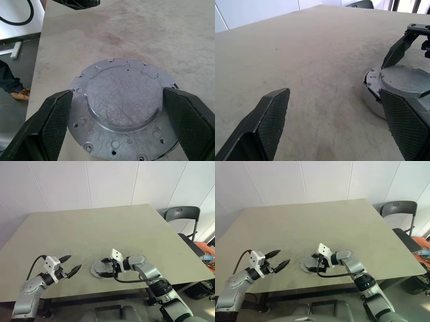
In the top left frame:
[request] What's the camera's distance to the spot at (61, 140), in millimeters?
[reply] Around 77 mm.
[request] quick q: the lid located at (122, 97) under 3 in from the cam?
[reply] No.
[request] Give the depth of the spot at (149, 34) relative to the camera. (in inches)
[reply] 8.0 in from the camera.
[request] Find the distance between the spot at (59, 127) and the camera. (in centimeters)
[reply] About 7.3 cm from the camera.
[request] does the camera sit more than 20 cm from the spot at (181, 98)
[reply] No.
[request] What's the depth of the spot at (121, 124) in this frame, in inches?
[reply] It's about 3.2 in away.
